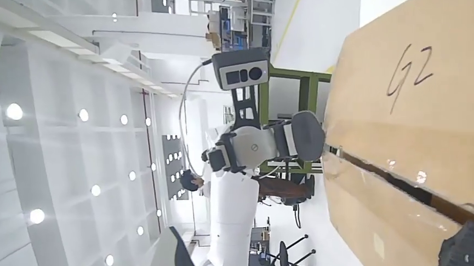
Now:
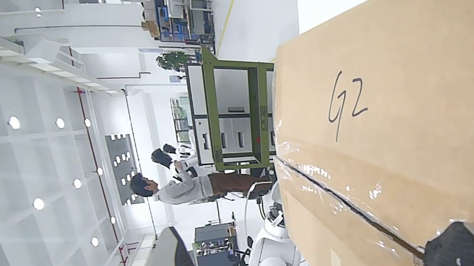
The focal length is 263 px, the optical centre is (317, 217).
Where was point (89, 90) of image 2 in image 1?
[152, 92]
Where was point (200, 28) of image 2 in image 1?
[258, 41]
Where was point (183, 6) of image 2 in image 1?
[245, 20]
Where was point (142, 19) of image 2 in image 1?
[207, 31]
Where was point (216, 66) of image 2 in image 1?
[272, 74]
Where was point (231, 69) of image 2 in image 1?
[285, 78]
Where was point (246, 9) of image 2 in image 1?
[303, 25]
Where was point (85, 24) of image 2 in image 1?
[156, 31]
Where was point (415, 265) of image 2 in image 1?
out of view
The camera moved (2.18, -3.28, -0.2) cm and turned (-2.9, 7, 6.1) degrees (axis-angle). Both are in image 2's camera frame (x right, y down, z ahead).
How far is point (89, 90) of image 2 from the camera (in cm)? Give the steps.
In image 1: (152, 92)
Lens distortion: too large to triangulate
Depth by eye ≈ 533.0 cm
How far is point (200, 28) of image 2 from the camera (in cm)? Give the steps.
In image 1: (258, 41)
Lens distortion: too large to triangulate
Depth by eye ≈ 444.7 cm
